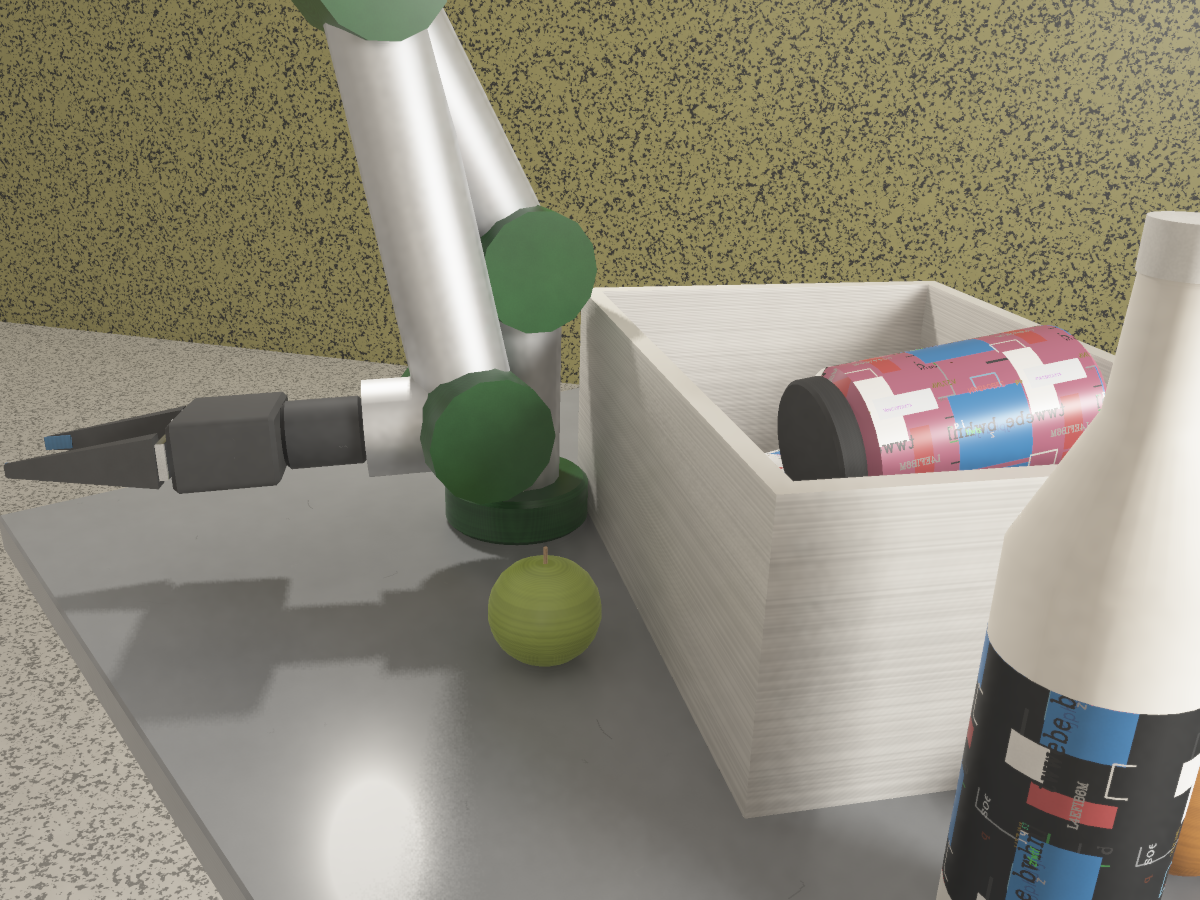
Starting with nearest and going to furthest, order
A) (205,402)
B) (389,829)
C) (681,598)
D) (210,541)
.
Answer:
(389,829) < (681,598) < (205,402) < (210,541)

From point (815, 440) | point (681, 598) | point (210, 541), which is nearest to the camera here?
point (815, 440)

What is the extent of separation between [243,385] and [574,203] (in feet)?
3.903

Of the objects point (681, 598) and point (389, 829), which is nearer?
point (389, 829)

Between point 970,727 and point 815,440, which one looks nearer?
point 970,727

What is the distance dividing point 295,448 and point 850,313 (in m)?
0.452

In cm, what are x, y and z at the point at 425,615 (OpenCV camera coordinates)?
(-11.2, 10.6, 66.9)

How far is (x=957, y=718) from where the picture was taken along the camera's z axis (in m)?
0.508

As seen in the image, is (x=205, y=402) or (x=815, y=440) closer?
(x=815, y=440)

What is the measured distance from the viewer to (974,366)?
0.526 meters

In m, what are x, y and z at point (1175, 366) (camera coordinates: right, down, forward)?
(0.175, -0.025, 0.316)

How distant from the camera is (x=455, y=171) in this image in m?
0.649

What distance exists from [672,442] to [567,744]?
173mm

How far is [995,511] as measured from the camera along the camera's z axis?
18.43 inches

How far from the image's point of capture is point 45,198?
368.5cm

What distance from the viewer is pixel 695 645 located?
56.3 cm

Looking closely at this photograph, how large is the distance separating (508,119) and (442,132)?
2657mm

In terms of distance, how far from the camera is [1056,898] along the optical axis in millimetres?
365

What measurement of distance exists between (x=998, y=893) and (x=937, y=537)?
0.493 feet

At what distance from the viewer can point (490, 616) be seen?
606 millimetres

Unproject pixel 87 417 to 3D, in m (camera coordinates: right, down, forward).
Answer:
(-1.467, -0.093, 2.981)

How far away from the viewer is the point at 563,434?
98.7 cm

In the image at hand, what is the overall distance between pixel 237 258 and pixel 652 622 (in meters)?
3.278
